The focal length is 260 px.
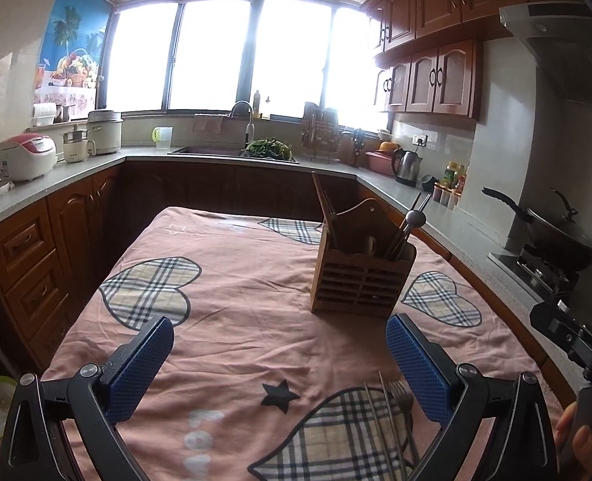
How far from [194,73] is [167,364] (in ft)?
7.423

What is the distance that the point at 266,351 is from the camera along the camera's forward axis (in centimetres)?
32.0

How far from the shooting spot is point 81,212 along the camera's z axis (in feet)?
3.032

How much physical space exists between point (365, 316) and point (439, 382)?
0.375 meters

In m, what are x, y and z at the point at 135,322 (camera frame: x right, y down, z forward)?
(-0.227, 0.118, 0.306)

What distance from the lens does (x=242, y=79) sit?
1.815 meters

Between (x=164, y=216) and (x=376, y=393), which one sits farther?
(x=164, y=216)

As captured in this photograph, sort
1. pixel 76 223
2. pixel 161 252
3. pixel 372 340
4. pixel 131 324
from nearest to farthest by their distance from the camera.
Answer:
pixel 131 324
pixel 372 340
pixel 161 252
pixel 76 223

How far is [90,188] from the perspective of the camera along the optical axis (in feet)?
3.195

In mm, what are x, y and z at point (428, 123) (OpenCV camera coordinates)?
(963, -829, 1554)

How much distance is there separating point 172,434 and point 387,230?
417mm

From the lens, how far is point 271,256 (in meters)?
0.555

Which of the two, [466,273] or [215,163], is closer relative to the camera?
[466,273]

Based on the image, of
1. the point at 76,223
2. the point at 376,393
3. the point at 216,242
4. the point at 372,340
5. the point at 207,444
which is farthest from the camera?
the point at 76,223

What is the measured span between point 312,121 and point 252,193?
0.714m

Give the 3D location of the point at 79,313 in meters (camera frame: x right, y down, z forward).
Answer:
(-1.064, 0.364, 0.916)

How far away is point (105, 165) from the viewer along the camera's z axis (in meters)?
1.068

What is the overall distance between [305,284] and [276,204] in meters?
1.098

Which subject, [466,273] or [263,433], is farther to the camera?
[466,273]

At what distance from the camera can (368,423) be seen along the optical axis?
23.7 cm

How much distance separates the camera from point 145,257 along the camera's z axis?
1.495 feet

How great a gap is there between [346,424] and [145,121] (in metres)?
2.244

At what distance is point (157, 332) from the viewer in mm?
89
